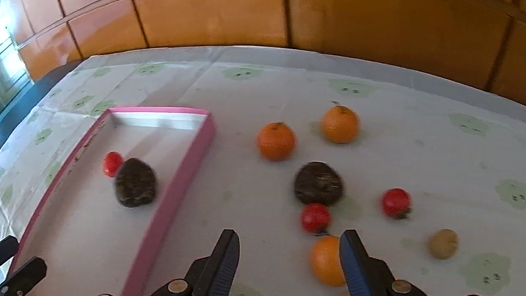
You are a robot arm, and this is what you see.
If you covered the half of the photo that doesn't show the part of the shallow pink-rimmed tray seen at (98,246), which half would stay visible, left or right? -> left
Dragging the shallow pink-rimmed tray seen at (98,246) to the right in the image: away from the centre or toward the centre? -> toward the centre
